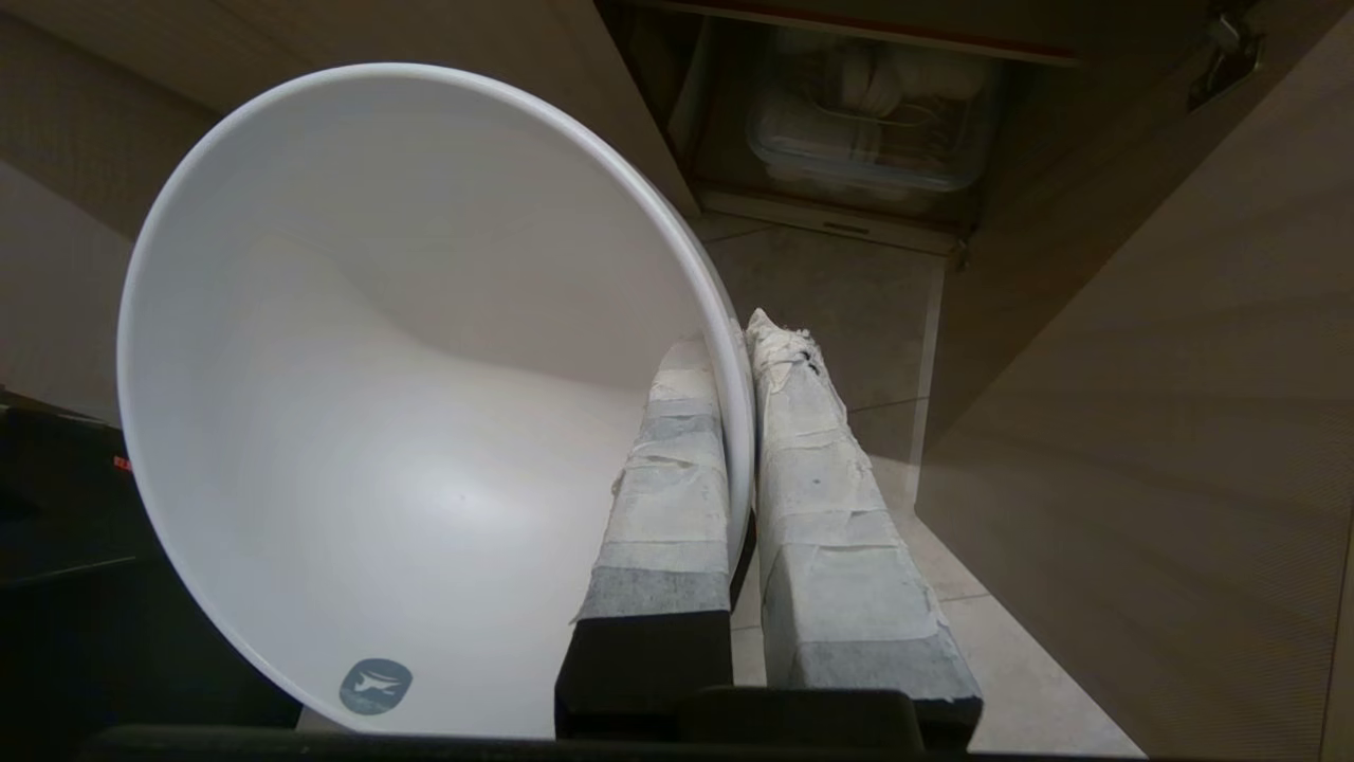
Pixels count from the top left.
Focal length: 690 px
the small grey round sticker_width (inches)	0.5
